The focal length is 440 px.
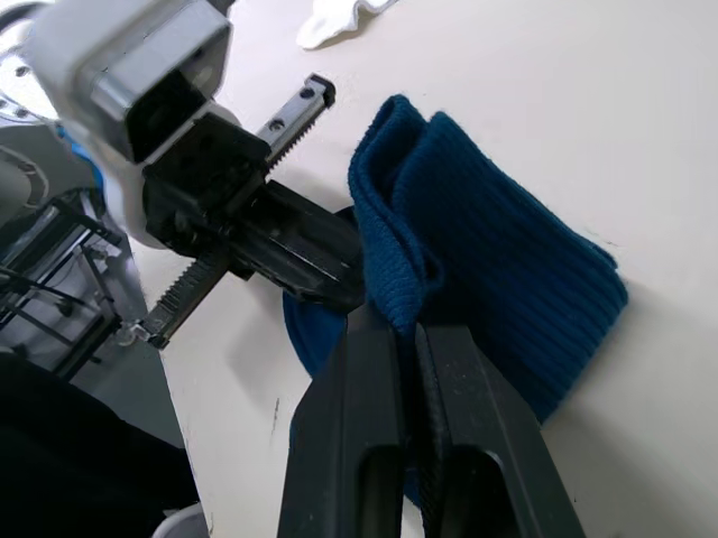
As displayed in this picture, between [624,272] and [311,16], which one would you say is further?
[311,16]

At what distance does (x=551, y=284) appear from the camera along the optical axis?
0.379ft

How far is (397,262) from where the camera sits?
91 millimetres

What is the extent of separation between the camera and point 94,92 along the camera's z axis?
4.17 inches

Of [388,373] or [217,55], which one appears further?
[217,55]

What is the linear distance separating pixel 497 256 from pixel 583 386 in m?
0.04

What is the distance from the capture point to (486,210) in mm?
111

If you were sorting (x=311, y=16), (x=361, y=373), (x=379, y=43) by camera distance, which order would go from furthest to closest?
(x=311, y=16) > (x=379, y=43) > (x=361, y=373)

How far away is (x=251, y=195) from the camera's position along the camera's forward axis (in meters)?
0.16

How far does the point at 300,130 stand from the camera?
7.03 inches

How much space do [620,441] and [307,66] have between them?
1.037ft

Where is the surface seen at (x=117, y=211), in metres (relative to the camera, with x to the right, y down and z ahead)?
(-0.091, -0.022, 0.165)

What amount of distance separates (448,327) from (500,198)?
0.152ft

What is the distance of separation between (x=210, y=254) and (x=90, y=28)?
9.1cm

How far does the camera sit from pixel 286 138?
0.17 meters

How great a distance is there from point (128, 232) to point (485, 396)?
0.512ft

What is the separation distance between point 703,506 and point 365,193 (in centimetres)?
9.9

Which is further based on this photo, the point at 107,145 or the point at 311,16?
the point at 311,16

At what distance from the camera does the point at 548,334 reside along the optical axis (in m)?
0.12

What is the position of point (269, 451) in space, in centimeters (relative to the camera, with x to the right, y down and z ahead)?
(-3.2, 6.6, 15.9)

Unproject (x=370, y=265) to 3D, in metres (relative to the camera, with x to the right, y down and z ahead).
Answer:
(0.003, -0.001, 0.101)

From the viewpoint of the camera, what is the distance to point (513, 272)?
11.5cm

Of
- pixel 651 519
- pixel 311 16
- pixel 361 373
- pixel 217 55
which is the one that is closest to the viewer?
pixel 361 373
